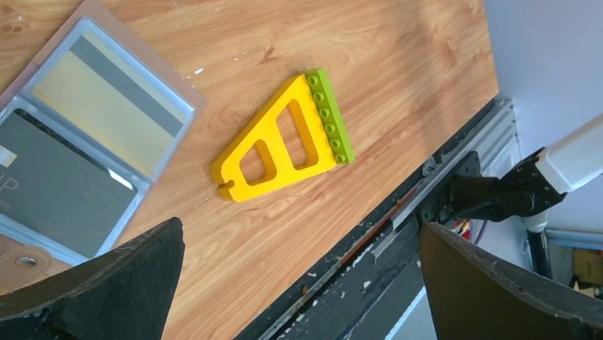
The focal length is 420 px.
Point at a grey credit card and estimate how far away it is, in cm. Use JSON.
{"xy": [27, 175], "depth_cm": 23.5}
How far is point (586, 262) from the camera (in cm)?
467.4
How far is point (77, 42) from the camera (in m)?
0.25
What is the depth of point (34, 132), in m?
0.24
